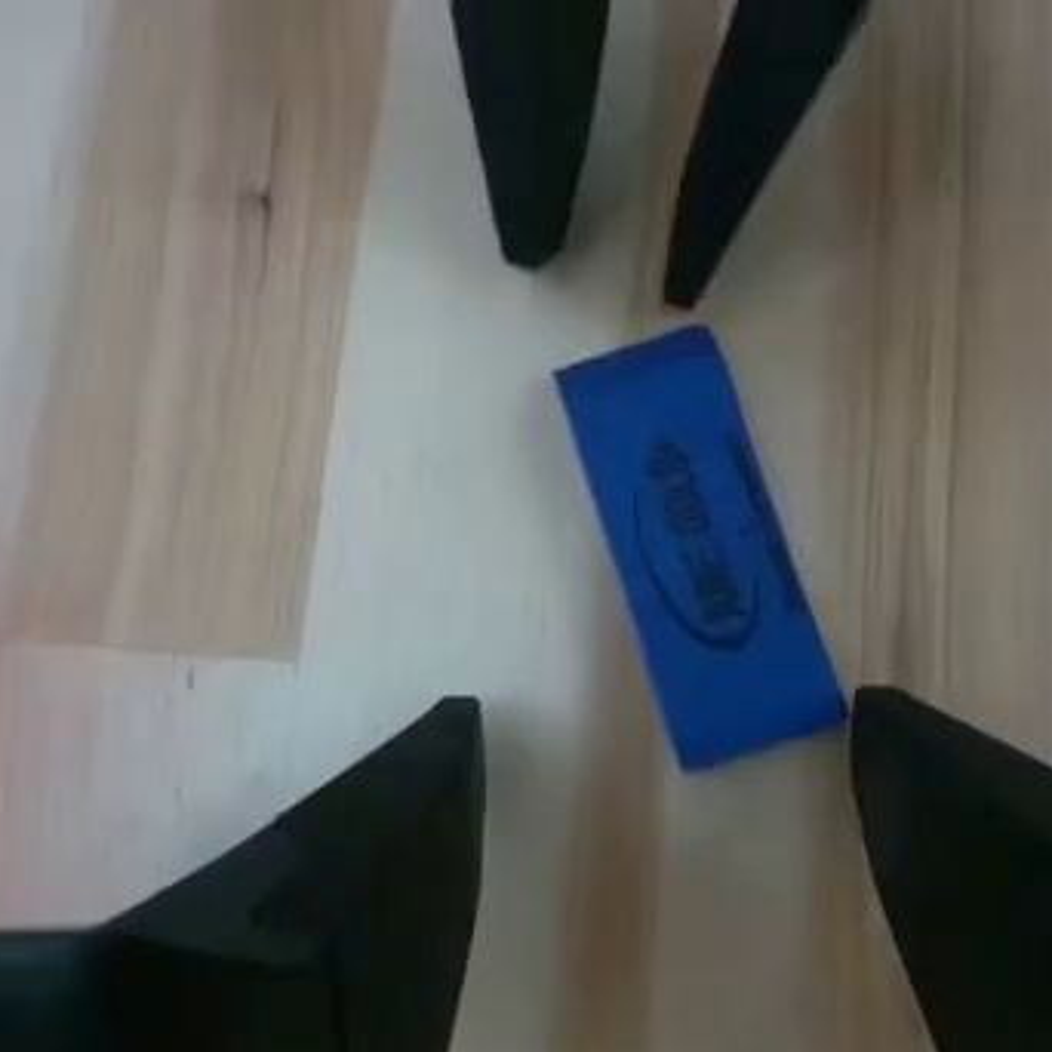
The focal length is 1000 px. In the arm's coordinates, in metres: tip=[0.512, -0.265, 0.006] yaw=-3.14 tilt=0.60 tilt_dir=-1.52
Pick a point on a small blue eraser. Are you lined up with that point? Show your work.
Small blue eraser: at (702, 552)
Going straight down, the gripper lands at: (668, 737)
Gap right in the image: about 0.004 m
Gap up in the image: about 0.020 m
Image right, in the arm's axes = (cos(yaw), sin(yaw)) = (cos(-3.14), sin(-3.14)) = (-1.000, -0.002)
Image up, in the arm's axes = (-sin(yaw), cos(yaw)) = (0.002, -1.000)
Move = gap right * image right + gap up * image up = 0.004 * (-1.000, -0.002) + 0.020 * (0.002, -1.000) = (-0.004, -0.020) m
Goal = tip + move = (0.512, -0.265) + (-0.004, -0.020) = (0.508, -0.285) m
Distance to move = sqrt((-0.004)^2 + (-0.020)^2) = 0.02040 m
Lined up (within 0.02 m)? 0.02040 >= 0.02, so no
